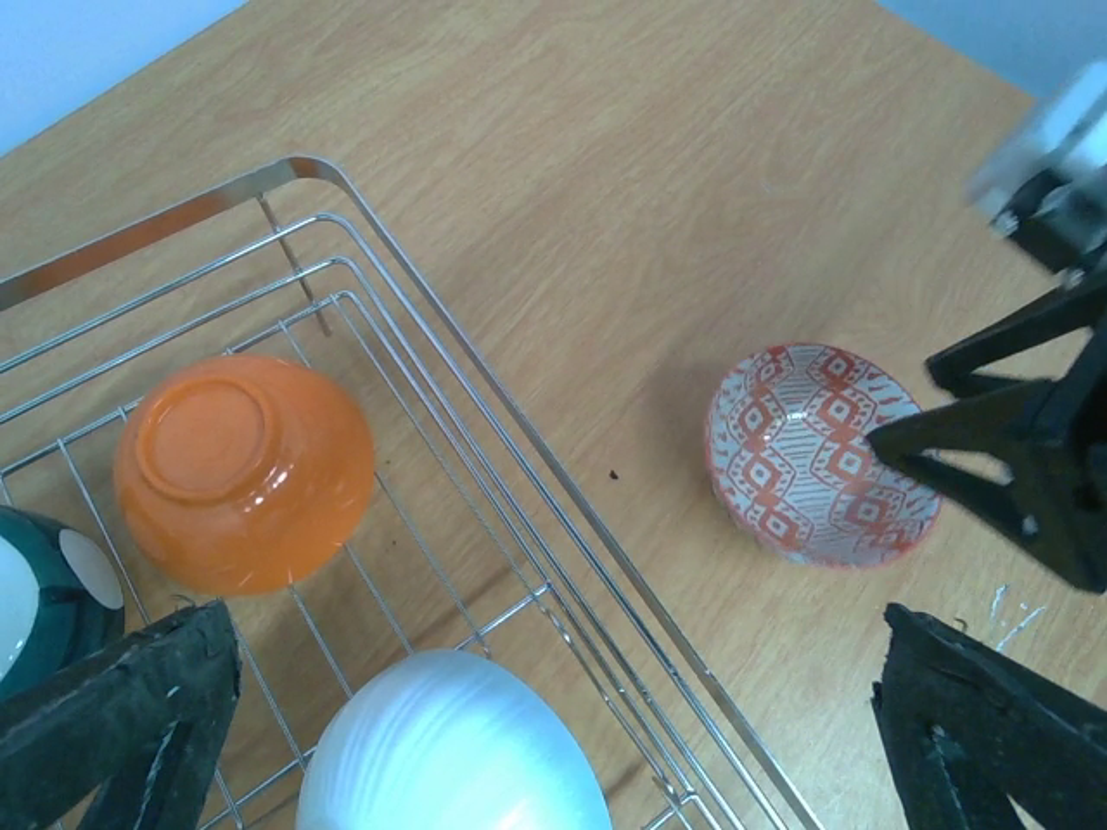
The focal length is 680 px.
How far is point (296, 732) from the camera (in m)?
0.31
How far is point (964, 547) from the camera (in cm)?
37.0
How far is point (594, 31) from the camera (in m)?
0.49
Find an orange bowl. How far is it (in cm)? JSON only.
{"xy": [244, 459], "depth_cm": 27.5}
